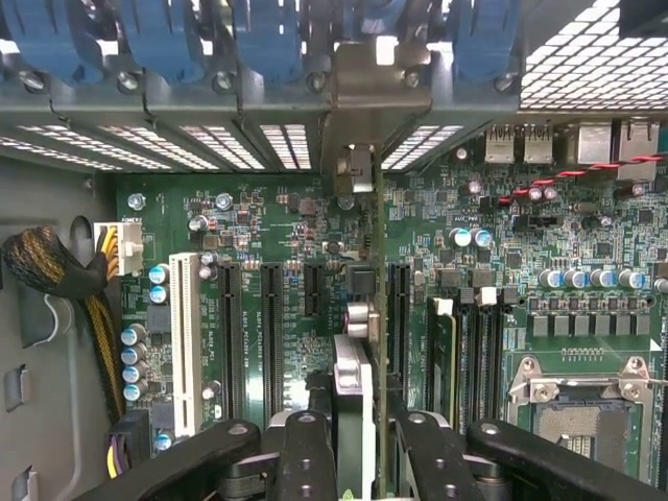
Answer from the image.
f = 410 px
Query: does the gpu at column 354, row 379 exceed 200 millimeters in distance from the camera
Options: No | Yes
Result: No
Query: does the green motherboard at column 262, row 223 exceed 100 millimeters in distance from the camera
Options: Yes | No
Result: Yes
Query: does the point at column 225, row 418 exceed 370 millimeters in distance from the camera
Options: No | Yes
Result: No
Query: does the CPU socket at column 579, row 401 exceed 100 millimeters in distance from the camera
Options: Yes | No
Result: Yes
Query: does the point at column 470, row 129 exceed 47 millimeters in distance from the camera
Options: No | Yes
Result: Yes
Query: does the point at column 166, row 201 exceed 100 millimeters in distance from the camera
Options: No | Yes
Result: Yes
